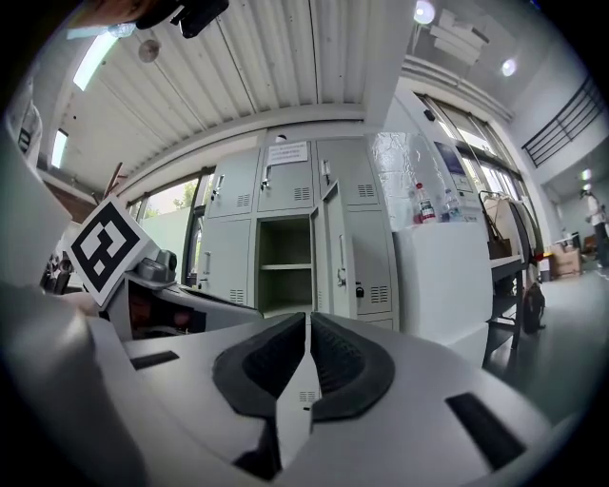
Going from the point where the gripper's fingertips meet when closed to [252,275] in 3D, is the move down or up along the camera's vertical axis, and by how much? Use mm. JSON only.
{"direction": "down", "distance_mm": 84}

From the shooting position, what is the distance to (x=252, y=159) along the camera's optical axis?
0.716 m

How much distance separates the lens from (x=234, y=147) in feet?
4.770

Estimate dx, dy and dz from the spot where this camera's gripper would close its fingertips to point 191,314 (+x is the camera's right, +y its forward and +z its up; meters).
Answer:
(-0.087, -0.014, -0.006)

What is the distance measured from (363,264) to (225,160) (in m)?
0.960

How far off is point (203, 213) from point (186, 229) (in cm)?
30.8

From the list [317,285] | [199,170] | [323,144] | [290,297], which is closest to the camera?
[317,285]

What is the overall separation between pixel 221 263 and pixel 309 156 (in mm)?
682

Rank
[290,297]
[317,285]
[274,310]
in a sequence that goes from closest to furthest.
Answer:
[317,285] < [274,310] < [290,297]

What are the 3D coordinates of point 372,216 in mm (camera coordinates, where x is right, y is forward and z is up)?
(283, 573, 111)

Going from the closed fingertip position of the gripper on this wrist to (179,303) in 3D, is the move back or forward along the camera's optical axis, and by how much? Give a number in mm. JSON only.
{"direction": "back", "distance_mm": 19}

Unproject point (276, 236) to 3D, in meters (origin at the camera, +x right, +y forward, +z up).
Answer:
(-0.209, 1.003, 0.043)

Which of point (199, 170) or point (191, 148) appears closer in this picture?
point (191, 148)

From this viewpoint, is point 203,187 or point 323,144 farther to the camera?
point 203,187

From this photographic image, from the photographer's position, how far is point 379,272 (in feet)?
1.705

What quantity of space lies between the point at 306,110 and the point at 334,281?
1756 millimetres

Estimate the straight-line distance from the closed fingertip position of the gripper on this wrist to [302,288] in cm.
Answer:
86.3

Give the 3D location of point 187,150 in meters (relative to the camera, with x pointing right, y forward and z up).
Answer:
(-1.583, 1.405, 1.234)

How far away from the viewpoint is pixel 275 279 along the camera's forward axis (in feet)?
3.039

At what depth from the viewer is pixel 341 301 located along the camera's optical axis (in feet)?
1.147

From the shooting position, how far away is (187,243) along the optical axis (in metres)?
1.405

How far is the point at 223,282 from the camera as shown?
22.70 inches

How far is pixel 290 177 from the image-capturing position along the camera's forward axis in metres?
0.658

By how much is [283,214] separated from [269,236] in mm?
240

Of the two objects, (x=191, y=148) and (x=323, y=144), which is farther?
(x=191, y=148)

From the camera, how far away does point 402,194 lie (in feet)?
2.104

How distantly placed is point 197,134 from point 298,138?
1410mm
